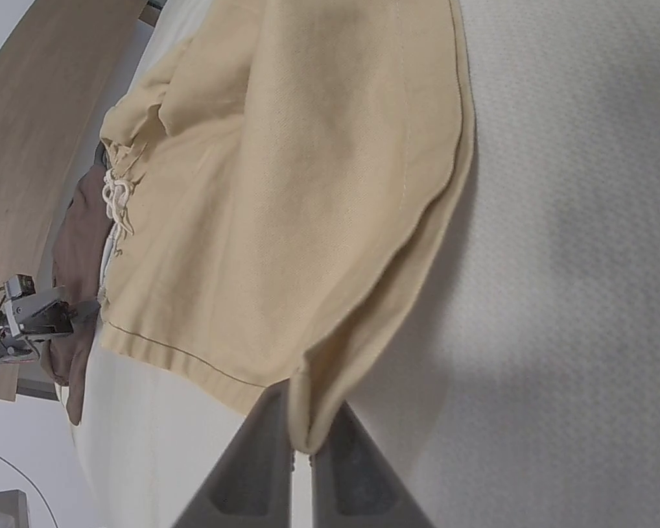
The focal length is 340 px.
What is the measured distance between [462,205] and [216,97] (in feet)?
0.531

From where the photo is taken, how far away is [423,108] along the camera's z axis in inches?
3.59

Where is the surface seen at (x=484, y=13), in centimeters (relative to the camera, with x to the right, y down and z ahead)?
(5.2, -7.7, 8.4)

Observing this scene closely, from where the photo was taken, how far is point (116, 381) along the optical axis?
0.946 feet

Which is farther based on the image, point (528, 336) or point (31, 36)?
point (31, 36)

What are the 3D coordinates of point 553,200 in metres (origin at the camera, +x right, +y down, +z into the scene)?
(0.052, -0.013, 0.069)

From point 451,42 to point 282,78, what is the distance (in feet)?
0.182

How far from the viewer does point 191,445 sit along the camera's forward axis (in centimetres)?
16.4

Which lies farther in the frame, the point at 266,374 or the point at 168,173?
the point at 168,173

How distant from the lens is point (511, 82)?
0.078 metres

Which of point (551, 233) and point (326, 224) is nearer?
point (551, 233)

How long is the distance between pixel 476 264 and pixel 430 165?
2.9 cm

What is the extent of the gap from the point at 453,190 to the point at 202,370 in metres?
0.136

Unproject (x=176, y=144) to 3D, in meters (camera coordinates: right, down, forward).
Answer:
(-0.126, -0.095, 0.245)

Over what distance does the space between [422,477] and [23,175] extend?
1.139 meters

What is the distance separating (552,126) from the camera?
70mm

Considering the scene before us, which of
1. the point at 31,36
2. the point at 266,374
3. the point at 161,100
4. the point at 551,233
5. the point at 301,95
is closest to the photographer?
the point at 551,233

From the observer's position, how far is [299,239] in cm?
11.0

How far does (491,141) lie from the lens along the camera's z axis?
0.081 meters

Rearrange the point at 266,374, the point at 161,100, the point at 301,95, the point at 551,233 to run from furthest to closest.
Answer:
1. the point at 161,100
2. the point at 266,374
3. the point at 301,95
4. the point at 551,233

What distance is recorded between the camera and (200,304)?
0.552 feet

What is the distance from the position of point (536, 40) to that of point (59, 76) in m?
1.283

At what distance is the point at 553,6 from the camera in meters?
0.068
